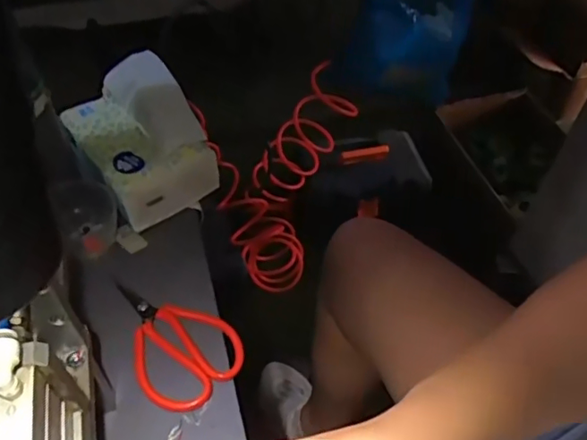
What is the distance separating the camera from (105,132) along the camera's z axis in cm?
49.5

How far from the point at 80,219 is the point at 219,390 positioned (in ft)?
0.665

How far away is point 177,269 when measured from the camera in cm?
48.5

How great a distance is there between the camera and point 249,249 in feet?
3.773

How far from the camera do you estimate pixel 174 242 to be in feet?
1.653

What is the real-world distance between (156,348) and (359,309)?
31.2 centimetres

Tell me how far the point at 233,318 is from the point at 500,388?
892 millimetres

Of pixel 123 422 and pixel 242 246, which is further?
pixel 242 246

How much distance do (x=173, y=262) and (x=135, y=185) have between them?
0.250ft

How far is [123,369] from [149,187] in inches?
5.91

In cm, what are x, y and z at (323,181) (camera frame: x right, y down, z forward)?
(6.8, -8.8, 125.9)

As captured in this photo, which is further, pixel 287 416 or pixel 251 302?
pixel 251 302

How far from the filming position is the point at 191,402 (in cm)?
40.1

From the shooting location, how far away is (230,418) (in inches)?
15.56

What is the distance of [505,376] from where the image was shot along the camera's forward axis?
25.0 centimetres

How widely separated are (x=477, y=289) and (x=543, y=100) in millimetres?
1206

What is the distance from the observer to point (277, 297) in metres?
1.156

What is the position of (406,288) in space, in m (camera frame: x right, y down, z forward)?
(0.131, 0.079, 0.643)

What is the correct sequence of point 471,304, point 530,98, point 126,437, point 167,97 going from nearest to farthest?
1. point 126,437
2. point 167,97
3. point 471,304
4. point 530,98

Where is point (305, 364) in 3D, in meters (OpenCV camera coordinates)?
(0.023, 0.280, 1.077)

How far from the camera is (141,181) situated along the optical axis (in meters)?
0.461

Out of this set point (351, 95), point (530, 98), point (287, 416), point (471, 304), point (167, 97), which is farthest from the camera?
point (530, 98)
